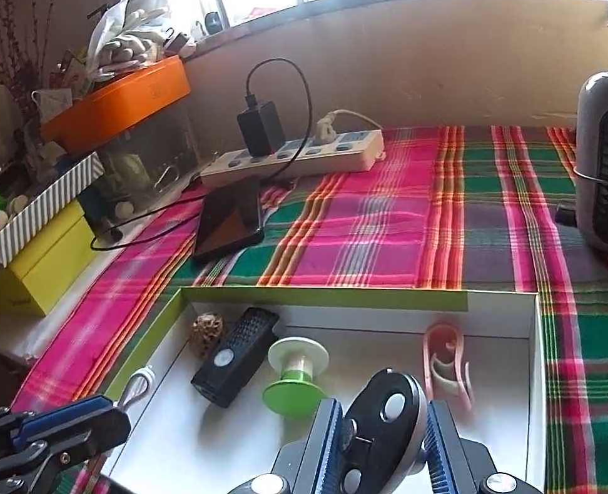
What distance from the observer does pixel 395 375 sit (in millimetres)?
109

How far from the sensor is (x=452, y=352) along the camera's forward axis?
17.9 centimetres

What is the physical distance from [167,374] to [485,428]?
0.701 feet

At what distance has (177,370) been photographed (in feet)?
0.841

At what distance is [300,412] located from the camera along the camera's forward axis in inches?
7.43

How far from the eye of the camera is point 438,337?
19.0cm

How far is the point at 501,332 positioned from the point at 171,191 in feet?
1.851

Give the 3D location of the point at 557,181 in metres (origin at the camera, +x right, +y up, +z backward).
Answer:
(0.240, 0.074, -0.314)

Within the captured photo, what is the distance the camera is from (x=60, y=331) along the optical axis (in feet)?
1.244

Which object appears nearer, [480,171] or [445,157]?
[480,171]

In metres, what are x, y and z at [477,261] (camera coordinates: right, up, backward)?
(0.122, -0.008, -0.252)

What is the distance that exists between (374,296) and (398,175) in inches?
8.92

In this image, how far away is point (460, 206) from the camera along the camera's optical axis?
1.041ft

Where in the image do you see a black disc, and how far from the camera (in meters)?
[385,439], 0.094 meters

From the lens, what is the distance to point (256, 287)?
0.809 ft

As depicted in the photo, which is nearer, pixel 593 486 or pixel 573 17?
pixel 593 486

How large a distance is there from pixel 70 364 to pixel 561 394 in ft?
1.325
